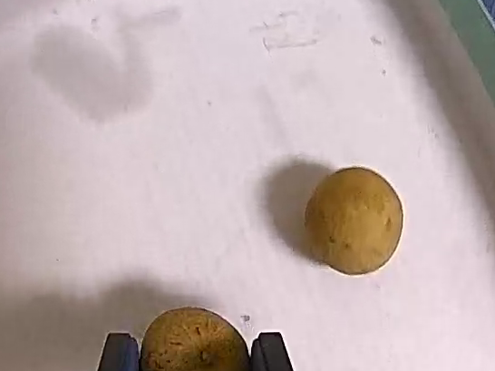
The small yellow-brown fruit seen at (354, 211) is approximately 0.025 m in width.
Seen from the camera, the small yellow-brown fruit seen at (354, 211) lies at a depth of 0.128 m.
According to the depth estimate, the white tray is 0.164 m from the camera.
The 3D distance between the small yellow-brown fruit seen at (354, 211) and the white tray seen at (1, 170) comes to 0.104 m.
